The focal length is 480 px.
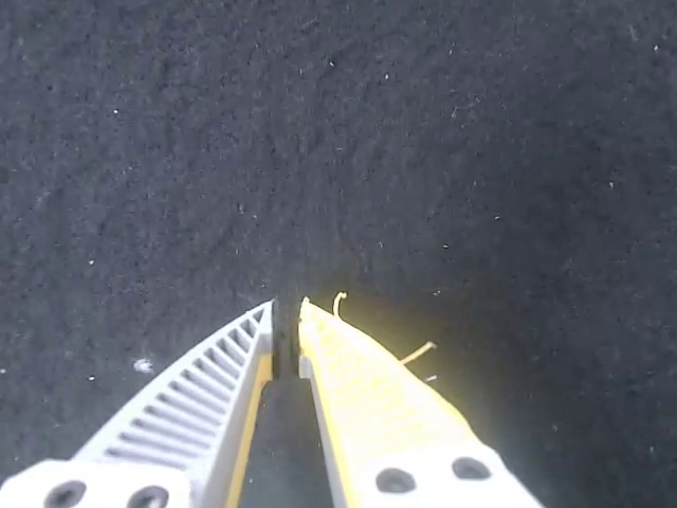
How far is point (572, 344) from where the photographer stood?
5.77 inches

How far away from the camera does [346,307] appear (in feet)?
0.487

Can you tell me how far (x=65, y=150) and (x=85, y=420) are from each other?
0.086 metres

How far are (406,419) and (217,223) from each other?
0.301ft

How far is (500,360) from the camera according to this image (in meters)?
0.146

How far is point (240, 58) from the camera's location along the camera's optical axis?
0.551ft

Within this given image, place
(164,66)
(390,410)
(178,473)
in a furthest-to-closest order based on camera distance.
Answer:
(164,66) → (390,410) → (178,473)

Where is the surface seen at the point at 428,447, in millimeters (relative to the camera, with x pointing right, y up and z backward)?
(17, -33, -79)

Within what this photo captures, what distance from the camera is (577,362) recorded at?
5.72 inches

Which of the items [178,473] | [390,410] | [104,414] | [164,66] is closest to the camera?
[178,473]

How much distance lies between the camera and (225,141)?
0.527ft

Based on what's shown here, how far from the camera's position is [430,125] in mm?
163

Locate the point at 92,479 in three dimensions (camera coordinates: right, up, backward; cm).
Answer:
(-3.3, -3.3, -6.9)

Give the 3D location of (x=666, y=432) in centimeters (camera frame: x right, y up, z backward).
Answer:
(10.0, -5.4, -14.0)

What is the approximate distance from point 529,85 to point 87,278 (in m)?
0.159

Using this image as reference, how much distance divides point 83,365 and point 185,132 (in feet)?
0.261

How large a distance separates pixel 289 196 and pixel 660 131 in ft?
0.416

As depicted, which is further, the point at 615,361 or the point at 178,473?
the point at 615,361

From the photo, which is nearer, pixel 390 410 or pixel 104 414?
pixel 390 410

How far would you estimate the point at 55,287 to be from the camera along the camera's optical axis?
14.9 centimetres

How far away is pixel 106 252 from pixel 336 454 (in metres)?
0.104

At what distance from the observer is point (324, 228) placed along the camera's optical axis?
154mm
